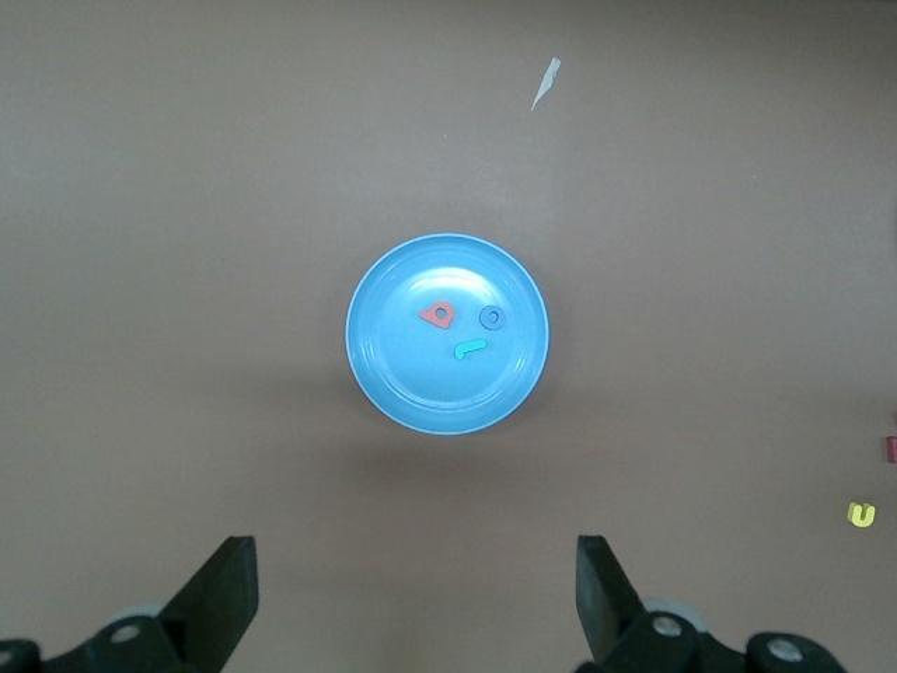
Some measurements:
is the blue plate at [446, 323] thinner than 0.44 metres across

yes

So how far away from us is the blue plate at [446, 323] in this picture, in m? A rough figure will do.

around 0.54 metres

